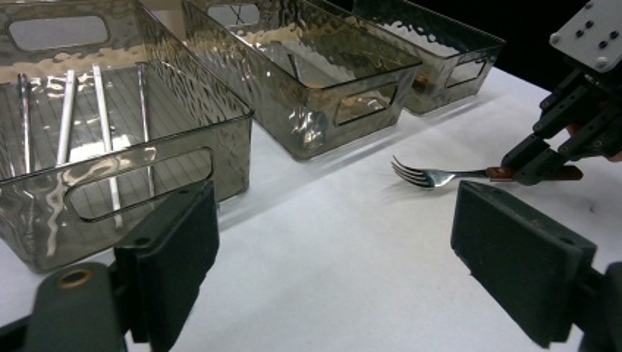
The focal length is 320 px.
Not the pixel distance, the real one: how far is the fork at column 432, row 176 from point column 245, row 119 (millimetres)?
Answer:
In the real scene, the fork at column 432, row 176 and point column 245, row 119 are separated by 186 millimetres, point to point.
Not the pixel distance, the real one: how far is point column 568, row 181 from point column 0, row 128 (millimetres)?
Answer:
In the real scene, point column 568, row 181 and point column 0, row 128 are separated by 556 millimetres, point to point.
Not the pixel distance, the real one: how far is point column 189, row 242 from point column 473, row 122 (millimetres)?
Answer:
In the real scene, point column 189, row 242 and point column 473, row 122 are separated by 415 millimetres, point to point.
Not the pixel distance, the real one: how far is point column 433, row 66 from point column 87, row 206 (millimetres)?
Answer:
In the real scene, point column 433, row 66 and point column 87, row 206 are separated by 357 millimetres, point to point.
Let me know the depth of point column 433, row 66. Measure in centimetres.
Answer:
Along the camera's viewing axis, point column 433, row 66 is 35.7 centimetres out.
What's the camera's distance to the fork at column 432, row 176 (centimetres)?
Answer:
From the viewpoint of this photo, the fork at column 432, row 176 is 30.2 centimetres away.
